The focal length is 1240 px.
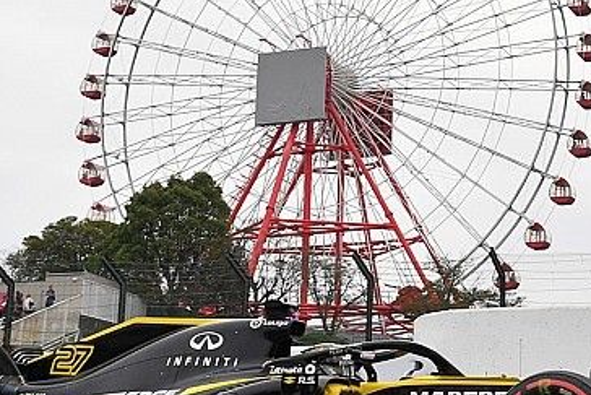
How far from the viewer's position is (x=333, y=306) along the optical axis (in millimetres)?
18222

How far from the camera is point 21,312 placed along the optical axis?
23353 millimetres

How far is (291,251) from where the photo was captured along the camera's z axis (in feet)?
94.2

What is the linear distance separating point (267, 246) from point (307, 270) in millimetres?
6484

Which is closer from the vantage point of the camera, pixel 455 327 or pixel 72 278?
pixel 455 327

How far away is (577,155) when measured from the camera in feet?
88.4

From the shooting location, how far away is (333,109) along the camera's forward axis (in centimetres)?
2853

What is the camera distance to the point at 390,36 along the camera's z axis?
92.3 ft

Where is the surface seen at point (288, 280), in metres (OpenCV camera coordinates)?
(-0.13, 1.51, 22.71)

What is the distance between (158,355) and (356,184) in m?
21.9

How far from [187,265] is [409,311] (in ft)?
14.8

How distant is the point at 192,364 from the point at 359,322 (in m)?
8.53

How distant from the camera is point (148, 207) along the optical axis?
4278cm

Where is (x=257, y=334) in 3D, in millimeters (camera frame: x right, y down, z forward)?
(-221, 800, 7310)

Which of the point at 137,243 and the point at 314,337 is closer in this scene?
the point at 314,337

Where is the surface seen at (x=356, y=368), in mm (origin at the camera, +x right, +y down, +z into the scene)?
(350, 981, 7116)

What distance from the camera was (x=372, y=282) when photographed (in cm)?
1099

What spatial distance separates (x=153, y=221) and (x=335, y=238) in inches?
564

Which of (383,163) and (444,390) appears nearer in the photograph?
(444,390)

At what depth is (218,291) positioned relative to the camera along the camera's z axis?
12340mm

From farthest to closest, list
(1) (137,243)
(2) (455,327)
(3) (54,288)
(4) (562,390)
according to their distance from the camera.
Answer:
(1) (137,243)
(3) (54,288)
(2) (455,327)
(4) (562,390)

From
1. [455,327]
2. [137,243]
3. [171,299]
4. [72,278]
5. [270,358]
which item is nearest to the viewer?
[270,358]

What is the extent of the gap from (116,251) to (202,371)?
117ft
